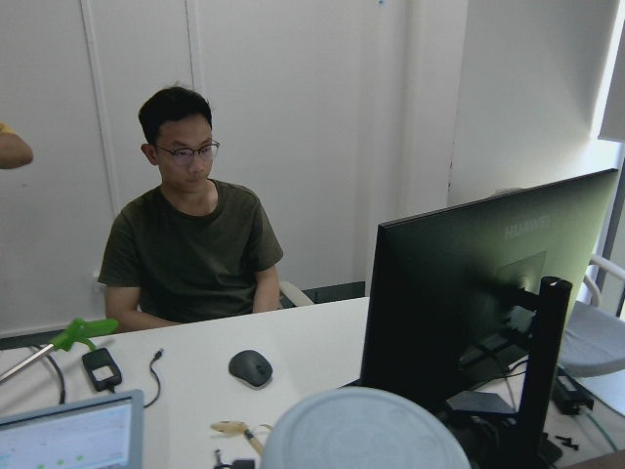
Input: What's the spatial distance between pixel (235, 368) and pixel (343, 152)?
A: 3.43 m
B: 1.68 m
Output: B: 1.68 m
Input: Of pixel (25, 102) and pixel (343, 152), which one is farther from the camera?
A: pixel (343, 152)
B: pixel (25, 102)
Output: A: pixel (343, 152)
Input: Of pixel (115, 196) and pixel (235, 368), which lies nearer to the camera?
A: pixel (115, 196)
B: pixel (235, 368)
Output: B: pixel (235, 368)
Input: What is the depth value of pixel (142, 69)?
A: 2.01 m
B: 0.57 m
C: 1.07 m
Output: A: 2.01 m
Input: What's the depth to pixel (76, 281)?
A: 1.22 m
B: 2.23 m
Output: B: 2.23 m
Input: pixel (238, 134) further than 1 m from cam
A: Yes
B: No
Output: A: Yes
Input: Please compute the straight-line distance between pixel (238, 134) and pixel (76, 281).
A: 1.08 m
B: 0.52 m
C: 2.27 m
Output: A: 1.08 m
